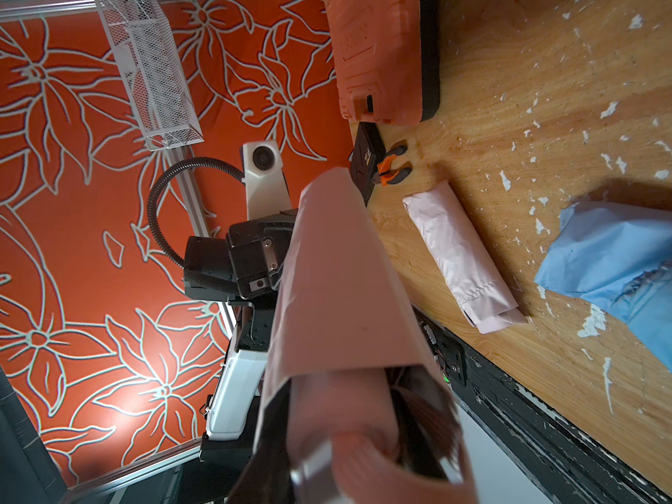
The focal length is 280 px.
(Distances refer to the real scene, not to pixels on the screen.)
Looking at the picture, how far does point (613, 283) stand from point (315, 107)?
0.702 meters

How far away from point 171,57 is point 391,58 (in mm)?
523

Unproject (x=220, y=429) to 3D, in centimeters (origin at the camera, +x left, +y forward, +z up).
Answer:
(17.8, 44.6, -25.5)

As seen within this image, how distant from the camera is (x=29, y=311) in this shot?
67.4 cm

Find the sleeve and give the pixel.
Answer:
(333, 284)

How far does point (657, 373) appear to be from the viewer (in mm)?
195

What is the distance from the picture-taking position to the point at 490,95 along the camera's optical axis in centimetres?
27.2

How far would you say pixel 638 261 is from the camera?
172 mm

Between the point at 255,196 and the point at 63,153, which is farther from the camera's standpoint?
the point at 63,153

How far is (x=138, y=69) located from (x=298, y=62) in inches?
13.70

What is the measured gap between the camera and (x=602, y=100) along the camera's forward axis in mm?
183

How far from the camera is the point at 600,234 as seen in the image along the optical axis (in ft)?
0.585

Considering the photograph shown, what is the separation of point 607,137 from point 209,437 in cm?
57.8

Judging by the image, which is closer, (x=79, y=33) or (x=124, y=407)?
(x=79, y=33)

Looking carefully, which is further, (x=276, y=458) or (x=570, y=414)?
(x=570, y=414)

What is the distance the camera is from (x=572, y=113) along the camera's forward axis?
204 millimetres

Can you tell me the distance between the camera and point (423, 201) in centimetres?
35.5

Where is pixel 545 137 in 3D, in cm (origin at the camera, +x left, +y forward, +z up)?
(-17.6, 22.9, 8.9)
